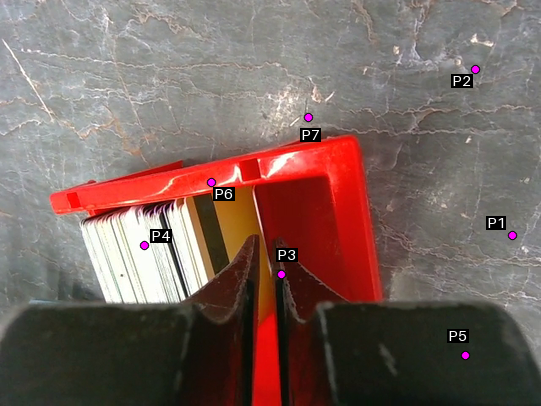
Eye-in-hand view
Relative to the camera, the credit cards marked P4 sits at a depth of 0.166 m.
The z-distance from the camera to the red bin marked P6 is 0.114 m.
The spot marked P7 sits 0.177 m from the camera.
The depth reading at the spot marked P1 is 0.157 m.
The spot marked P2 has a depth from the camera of 0.144 m.
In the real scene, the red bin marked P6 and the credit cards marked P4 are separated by 0.073 m, point to point.
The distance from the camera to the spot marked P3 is 0.099 m.
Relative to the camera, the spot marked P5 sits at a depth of 0.031 m.
